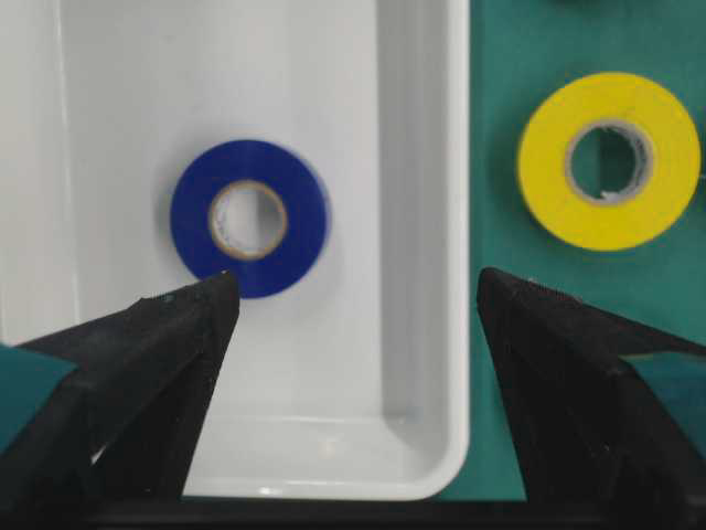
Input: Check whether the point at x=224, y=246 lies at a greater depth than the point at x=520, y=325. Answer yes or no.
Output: Yes.
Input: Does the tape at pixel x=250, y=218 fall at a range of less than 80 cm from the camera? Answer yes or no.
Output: Yes.
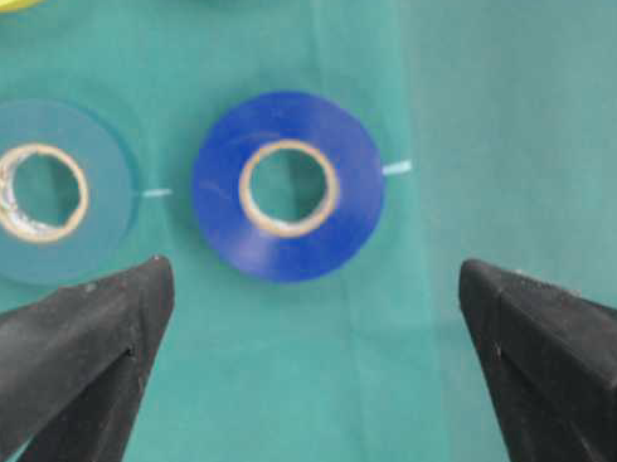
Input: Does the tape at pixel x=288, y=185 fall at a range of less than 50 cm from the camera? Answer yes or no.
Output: Yes.
